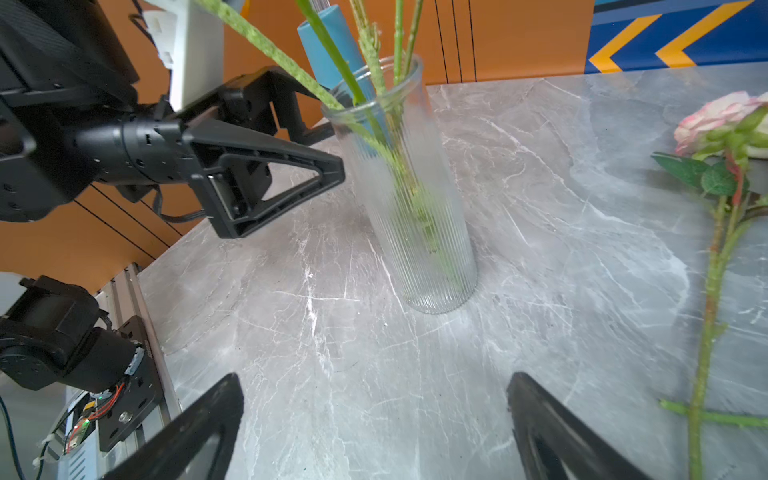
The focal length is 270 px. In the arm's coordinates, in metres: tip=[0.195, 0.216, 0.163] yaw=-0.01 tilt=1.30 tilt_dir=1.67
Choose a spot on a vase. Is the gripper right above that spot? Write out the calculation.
Vase: at (388, 134)
Spot straight below the gripper: (448, 461)
Gap right in the image: about 0.021 m (as if seen from straight overhead; perspective puts the point's pixel left of the landing spot)
Gap up in the image: about 0.120 m
Image right, in the arm's axes = (cos(yaw), sin(yaw)) = (cos(-0.01), sin(-0.01)) = (1.000, -0.010)
Image up, in the arm's axes = (-sin(yaw), cos(yaw)) = (0.010, 1.000)
Move = gap right * image right + gap up * image up = 0.021 * (1.000, -0.010) + 0.120 * (0.010, 1.000) = (0.022, 0.120) m
Target = tip + move = (0.195, 0.216) + (0.022, 0.120) = (0.217, 0.336) m
Distance to move = sqrt(0.022^2 + 0.120^2) = 0.122 m
Lined up (within 0.02 m)? 0.122 >= 0.02, so no
